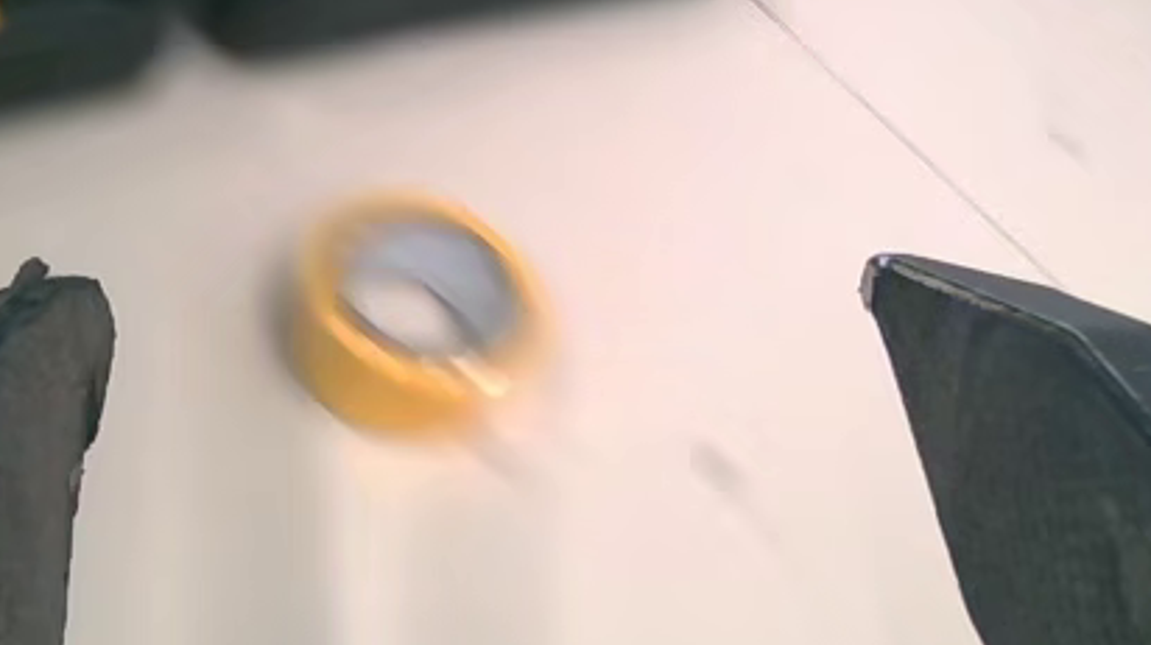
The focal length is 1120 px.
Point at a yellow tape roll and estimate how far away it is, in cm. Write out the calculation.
Pixel: (400, 372)
Edge pixels: (293, 304), (543, 329)
Span in the image = sqrt((543 - 293)**2 + (329 - 304)**2) = 251 px
Actual span ~ 4.8 cm
Distance = focal length * actual span / span in the image = 1120 * 4.8 / 251 = 21.4 cm
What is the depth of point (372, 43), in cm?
27.6
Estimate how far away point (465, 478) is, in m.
0.201
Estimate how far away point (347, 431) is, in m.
0.200
